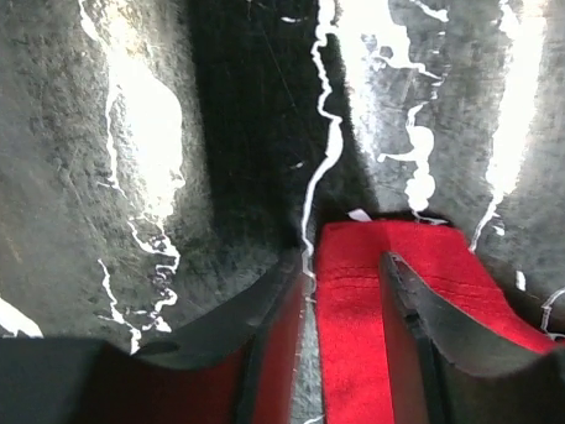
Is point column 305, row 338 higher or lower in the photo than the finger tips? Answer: lower
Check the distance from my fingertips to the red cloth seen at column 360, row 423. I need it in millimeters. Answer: 84
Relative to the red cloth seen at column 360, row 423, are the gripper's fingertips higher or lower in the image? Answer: higher
